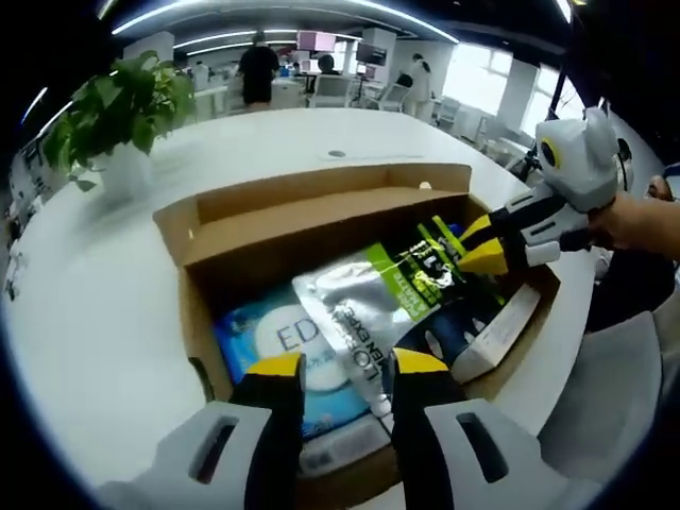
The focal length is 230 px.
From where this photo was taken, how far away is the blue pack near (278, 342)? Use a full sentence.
Along the camera's viewing axis, the blue pack near (278, 342) is 0.145 m out.
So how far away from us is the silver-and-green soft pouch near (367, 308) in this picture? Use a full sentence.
The distance from the camera to the silver-and-green soft pouch near (367, 308) is 0.164 m.
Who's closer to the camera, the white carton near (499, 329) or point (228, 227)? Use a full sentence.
For the white carton near (499, 329) versus point (228, 227), closer to the camera is the white carton near (499, 329).
